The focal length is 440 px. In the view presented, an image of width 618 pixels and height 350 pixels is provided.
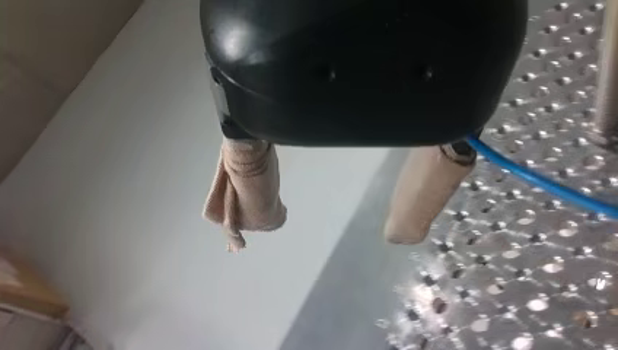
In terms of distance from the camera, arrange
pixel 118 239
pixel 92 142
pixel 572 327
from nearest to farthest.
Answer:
pixel 572 327, pixel 118 239, pixel 92 142

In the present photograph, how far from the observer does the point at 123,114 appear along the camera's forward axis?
1.738 meters

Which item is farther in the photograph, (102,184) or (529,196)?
(102,184)

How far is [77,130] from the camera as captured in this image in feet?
5.981

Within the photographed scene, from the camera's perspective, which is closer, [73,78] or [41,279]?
[41,279]

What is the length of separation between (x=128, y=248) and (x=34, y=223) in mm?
529

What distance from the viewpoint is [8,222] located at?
167.6 centimetres

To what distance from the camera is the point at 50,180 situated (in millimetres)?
1714

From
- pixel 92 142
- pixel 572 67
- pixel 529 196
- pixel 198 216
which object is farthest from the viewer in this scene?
pixel 92 142

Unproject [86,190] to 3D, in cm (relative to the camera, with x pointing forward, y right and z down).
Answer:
(157.3, -80.4, 0.6)

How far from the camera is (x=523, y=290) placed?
8.27 inches

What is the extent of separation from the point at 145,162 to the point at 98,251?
327 millimetres

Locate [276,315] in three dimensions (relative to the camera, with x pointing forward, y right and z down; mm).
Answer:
(1036, -89, 297)

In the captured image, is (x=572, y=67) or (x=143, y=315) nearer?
(x=572, y=67)

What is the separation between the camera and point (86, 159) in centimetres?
167.7

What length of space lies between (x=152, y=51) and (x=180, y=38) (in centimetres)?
14.8

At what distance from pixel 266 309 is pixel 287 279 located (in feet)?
0.286

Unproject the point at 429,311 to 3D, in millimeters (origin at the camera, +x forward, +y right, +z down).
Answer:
(223, 58, 62)

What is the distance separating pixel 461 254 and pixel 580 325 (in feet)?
0.199

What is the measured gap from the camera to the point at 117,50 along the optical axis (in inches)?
80.80

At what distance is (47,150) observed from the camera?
1.845 meters

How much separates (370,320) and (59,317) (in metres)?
1.295

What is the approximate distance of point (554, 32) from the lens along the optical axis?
28.1cm
